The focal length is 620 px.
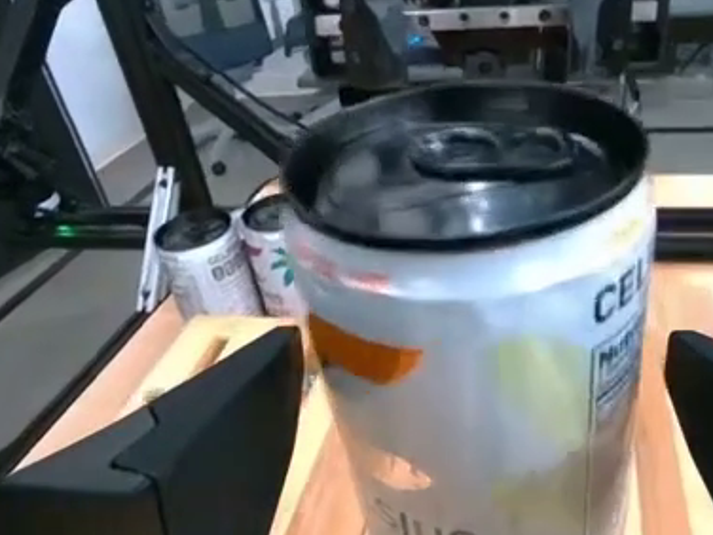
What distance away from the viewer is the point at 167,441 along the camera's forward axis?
0.069 metres

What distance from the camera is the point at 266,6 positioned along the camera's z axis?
3539mm

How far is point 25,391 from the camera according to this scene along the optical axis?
6.204 ft

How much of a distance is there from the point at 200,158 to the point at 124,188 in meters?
2.521

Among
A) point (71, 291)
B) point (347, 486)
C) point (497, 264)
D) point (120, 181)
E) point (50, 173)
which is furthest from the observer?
point (120, 181)

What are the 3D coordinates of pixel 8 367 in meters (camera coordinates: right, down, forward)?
(-1.034, 0.297, 2.014)

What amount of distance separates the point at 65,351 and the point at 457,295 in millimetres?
2151

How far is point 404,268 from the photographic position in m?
0.077

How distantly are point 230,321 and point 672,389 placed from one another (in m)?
0.263

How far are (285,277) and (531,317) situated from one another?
1.262ft

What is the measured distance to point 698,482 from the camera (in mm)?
201

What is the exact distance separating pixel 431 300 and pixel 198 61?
628 mm

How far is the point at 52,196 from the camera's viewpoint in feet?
2.754

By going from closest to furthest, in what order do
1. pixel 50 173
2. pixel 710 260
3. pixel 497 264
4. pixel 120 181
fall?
pixel 497 264
pixel 710 260
pixel 50 173
pixel 120 181

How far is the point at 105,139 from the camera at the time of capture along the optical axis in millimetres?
3297

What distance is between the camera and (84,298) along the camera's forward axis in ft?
7.386

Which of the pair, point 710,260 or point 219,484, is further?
point 710,260

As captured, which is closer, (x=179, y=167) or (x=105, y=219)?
(x=179, y=167)

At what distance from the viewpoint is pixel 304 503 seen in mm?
231

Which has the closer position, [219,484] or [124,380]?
[219,484]

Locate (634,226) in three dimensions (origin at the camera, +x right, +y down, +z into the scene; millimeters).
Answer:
(37, -5, 78)

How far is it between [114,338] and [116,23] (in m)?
0.303

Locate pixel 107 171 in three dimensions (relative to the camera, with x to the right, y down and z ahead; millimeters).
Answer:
(-1236, -487, 3272)
